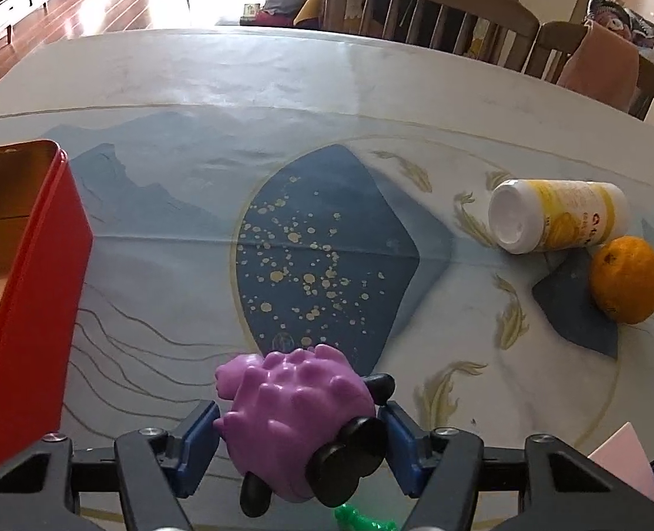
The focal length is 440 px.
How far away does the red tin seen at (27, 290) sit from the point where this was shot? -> 13.8 centimeters.
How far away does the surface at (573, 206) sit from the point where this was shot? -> 23.6 centimeters.
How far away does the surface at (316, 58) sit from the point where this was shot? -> 39.4 centimeters.
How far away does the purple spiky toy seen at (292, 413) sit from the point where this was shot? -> 11.5 centimeters.
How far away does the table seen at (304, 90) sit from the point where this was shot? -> 34.8 centimeters.
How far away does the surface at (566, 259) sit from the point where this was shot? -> 26.7 centimeters.
